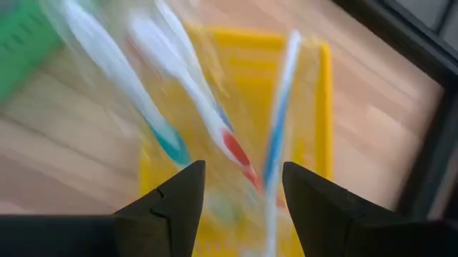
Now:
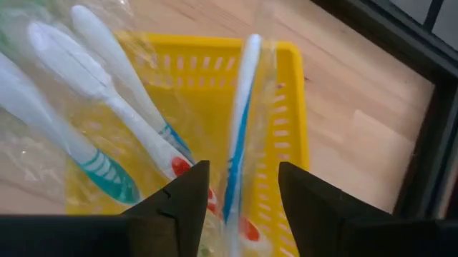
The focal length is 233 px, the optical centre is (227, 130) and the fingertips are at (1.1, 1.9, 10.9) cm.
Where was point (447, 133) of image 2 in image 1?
[448, 132]
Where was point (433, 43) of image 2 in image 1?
[445, 49]
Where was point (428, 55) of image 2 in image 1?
[439, 59]
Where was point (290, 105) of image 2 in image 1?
[319, 99]
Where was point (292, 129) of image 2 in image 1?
[319, 120]
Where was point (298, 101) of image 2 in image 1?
[327, 97]
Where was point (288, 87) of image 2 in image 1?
[319, 83]
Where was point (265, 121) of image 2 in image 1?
[298, 112]
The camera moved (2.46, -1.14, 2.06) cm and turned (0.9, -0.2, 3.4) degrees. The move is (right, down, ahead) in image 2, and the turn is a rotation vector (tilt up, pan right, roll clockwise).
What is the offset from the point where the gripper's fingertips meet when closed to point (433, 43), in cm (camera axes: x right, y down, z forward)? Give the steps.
Same point in image 1: (445, 49)
Lens distortion: small
With the camera's turn undone = (445, 49) rotated by (-0.9, 0.2, -3.4) degrees = (440, 40)
Parallax in x = 440 − 433 = 7 px, too small to triangulate
Depth by eye ≈ 20.2 cm
Right of the camera ≈ 18.1 cm
Down from the camera ≈ -7.6 cm
From the fingertips = (right, down, depth) − fingertips = (18.1, -7.6, 20.2) − (1.1, 1.9, 10.9) = (17.0, -9.5, 9.3) cm
Between the fingers? no
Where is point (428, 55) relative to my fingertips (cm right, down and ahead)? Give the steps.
Same point in image 1: (439, 59)
Lens distortion: small
With the camera's turn undone = (439, 59) rotated by (-0.9, 0.2, -3.4) degrees = (435, 50)
Parallax in x = 435 − 428 = 7 px, too small to triangulate
Depth by eye ≈ 20.3 cm
Right of the camera ≈ 17.8 cm
Down from the camera ≈ -6.6 cm
From the fingertips = (right, down, depth) − fingertips = (17.8, -6.6, 20.3) − (1.1, 1.9, 10.9) = (16.7, -8.5, 9.4) cm
Between the fingers? no
